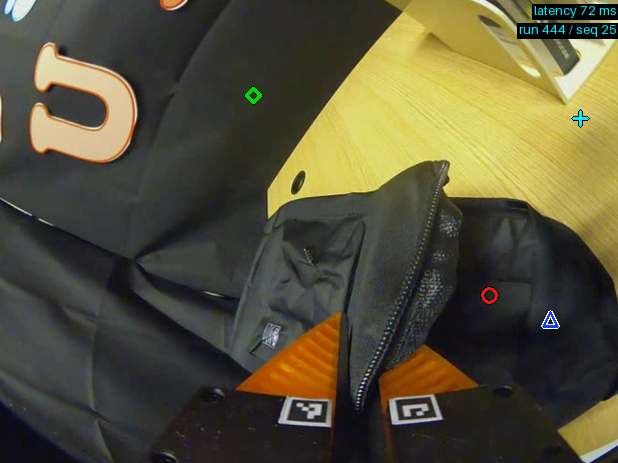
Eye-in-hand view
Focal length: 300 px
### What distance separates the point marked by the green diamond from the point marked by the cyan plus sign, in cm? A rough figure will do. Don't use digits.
Fifty-eight centimetres.

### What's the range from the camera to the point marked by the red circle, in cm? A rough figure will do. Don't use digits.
Sixteen centimetres.

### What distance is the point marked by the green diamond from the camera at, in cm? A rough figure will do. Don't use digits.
Fifty-five centimetres.

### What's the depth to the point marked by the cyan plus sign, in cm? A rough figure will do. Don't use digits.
Fourteen centimetres.

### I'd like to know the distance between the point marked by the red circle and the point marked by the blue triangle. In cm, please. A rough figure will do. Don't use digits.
Five centimetres.

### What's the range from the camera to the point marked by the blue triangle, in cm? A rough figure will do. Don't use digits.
Twelve centimetres.

